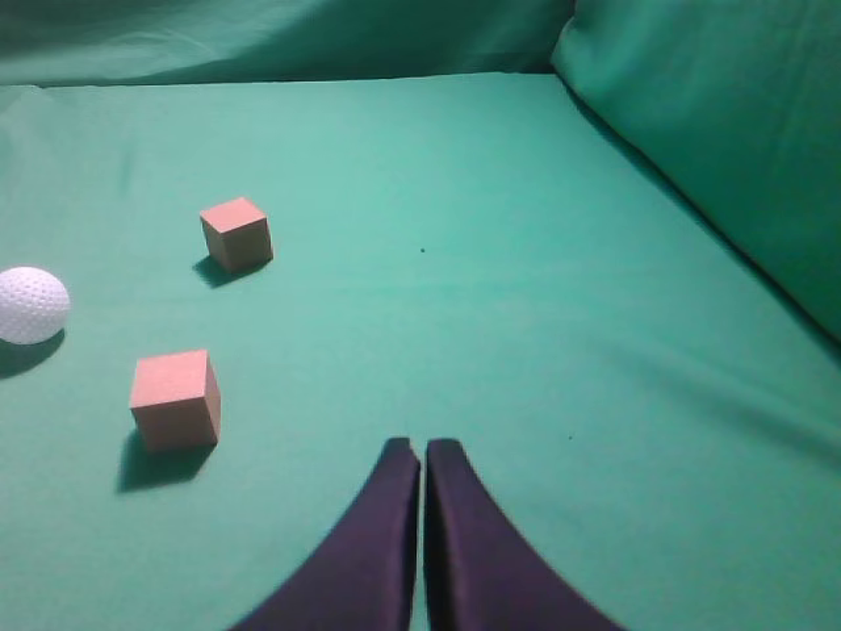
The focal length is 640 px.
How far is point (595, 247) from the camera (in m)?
0.398
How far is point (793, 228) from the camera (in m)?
0.349
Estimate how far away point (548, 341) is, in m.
0.331
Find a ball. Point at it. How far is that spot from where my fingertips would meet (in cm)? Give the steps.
Where the fingertips would meet: at (417, 427), depth: about 12.1 cm
Ball: at (29, 303), depth: about 31.9 cm
Forward = object depth - fingertip depth = 31.9 - 12.1 = 19.8 cm
Right of the fingertips: about -19.2 cm
Down from the fingertips: about -2.0 cm
Total distance = sqrt(forward^2 + right^2 + down^2) = sqrt(19.8^2 + (-19.2)^2 + (-2.0)^2) = 27.7 cm
